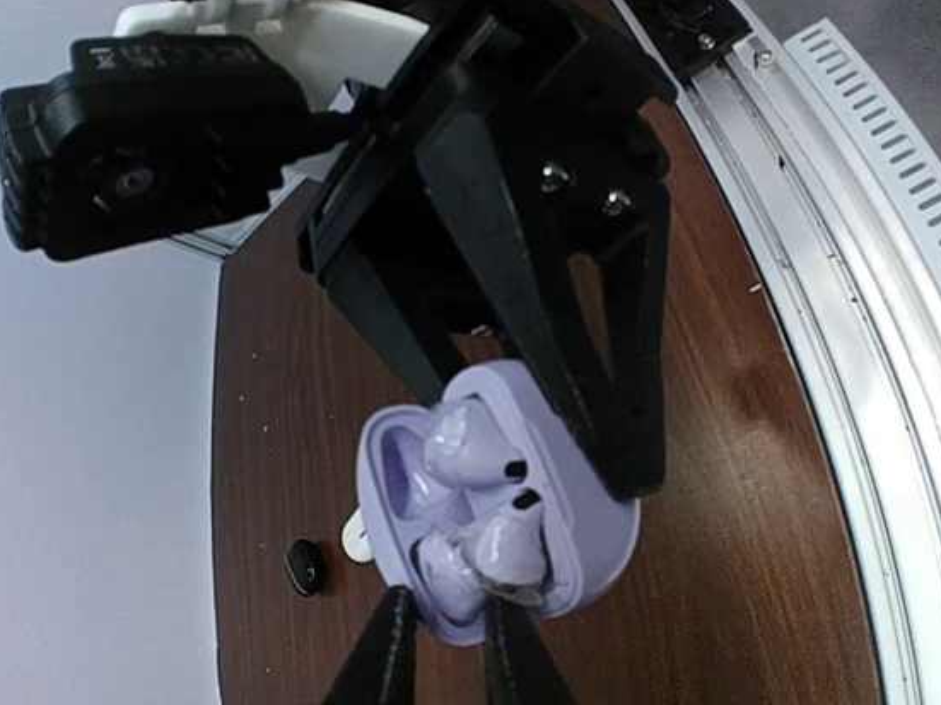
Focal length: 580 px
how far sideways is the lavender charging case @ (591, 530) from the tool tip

24 millimeters right

